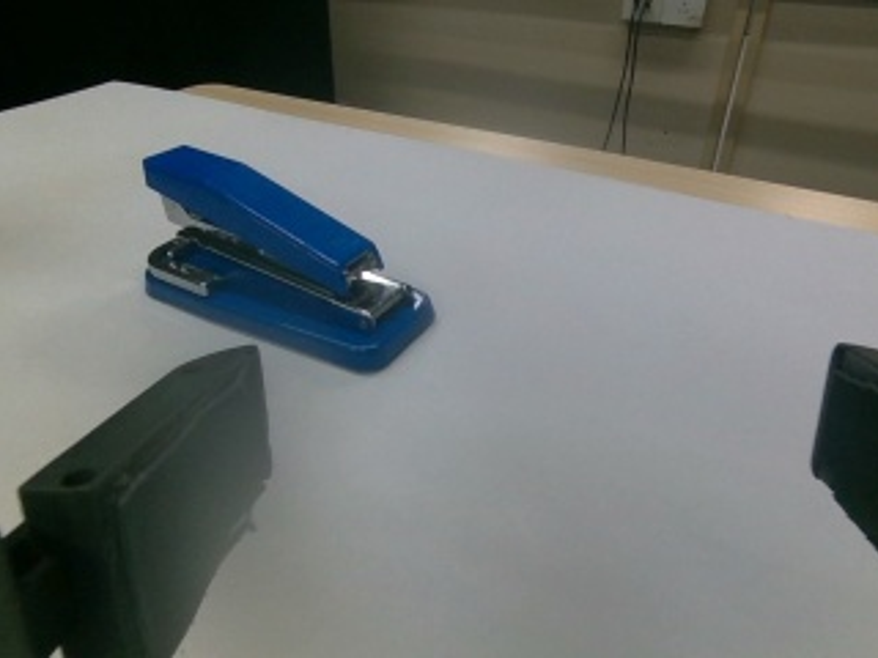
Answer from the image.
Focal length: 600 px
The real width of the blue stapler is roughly 5.7 cm.
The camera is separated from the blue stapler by 24.7 cm.
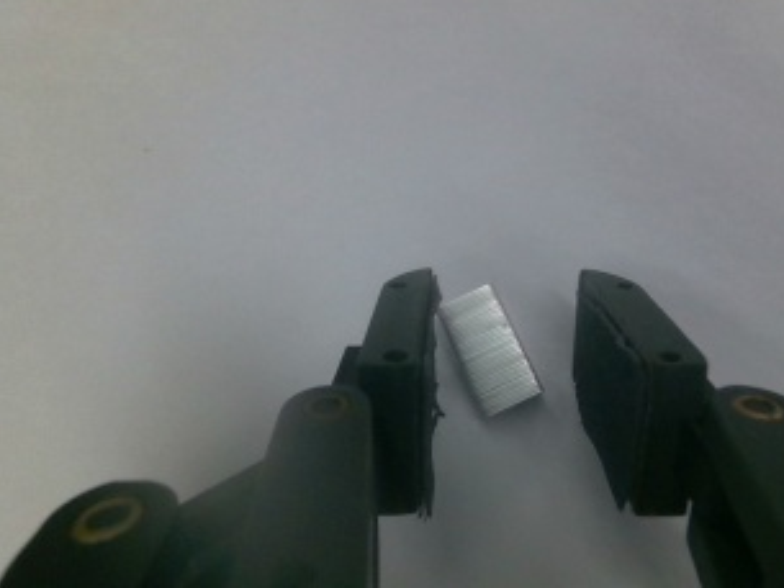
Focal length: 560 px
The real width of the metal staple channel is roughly 1.2 cm.
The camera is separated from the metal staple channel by 11.6 cm.
